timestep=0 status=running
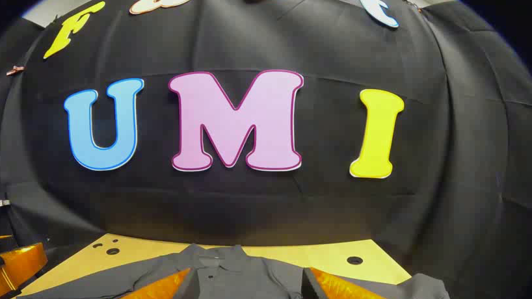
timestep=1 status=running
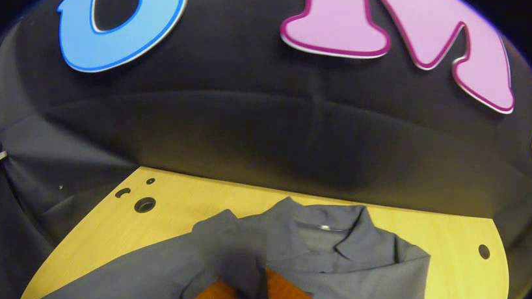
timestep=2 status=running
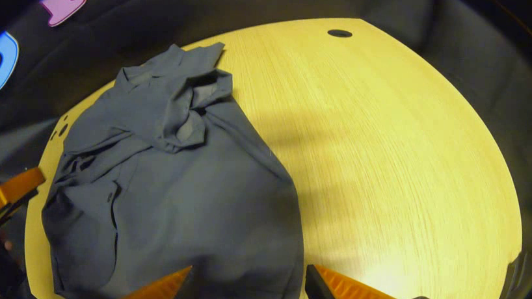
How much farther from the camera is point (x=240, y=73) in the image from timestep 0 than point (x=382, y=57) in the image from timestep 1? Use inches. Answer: 14.0
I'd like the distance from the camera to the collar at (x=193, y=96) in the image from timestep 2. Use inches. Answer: 10.7
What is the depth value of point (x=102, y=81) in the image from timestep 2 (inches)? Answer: 18.8
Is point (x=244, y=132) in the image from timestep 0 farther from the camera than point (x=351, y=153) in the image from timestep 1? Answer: Yes
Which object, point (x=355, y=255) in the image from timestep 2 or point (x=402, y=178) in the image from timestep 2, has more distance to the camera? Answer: point (x=402, y=178) in the image from timestep 2
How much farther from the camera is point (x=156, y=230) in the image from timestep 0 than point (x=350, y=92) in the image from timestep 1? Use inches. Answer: 14.9
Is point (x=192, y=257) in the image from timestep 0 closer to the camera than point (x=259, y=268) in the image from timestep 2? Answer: No
